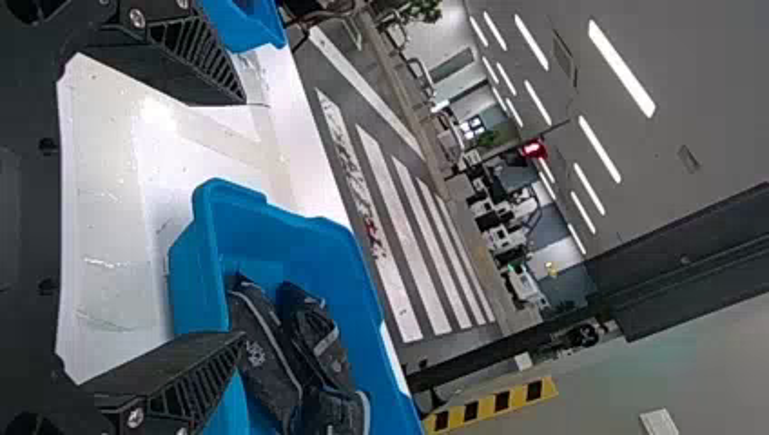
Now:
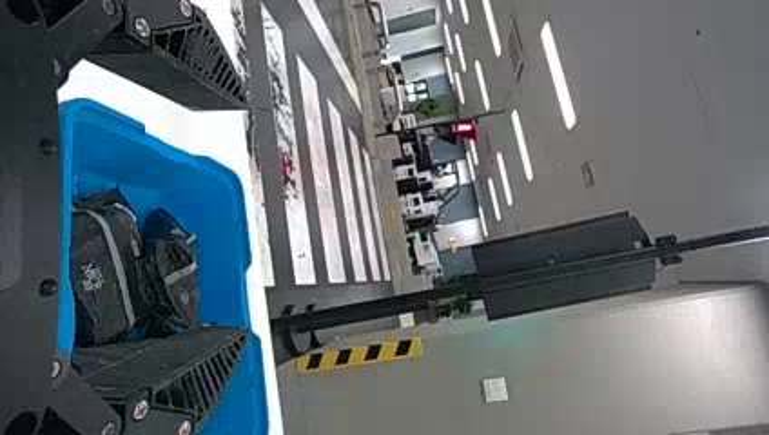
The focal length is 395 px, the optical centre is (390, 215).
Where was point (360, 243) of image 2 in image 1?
[455, 288]
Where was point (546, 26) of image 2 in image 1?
[592, 24]
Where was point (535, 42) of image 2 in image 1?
[585, 43]
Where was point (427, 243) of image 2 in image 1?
[523, 275]
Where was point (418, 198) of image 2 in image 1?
[501, 230]
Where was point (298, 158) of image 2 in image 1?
[378, 217]
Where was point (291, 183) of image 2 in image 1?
[377, 243]
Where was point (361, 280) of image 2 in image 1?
[466, 326]
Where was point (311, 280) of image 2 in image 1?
[417, 335]
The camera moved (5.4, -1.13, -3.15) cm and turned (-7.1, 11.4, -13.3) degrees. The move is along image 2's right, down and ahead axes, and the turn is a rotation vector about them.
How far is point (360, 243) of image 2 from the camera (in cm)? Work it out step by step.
In image 1: (455, 288)
Lens distortion: small
Without the rotation = (455, 288) rotated by (7.1, -11.4, 13.3) degrees = (364, 242)
Shift in x = 364 − 360 = 4 px, too small to triangulate
Depth by eye ≈ 494.9 cm
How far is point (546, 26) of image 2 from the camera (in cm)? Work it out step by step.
In image 1: (592, 24)
Lens distortion: small
Without the rotation = (592, 24) rotated by (7.1, -11.4, 13.3) degrees = (552, 23)
Shift in x = 552 − 546 = 6 px, too small to triangulate
Depth by eye ≈ 452.8 cm
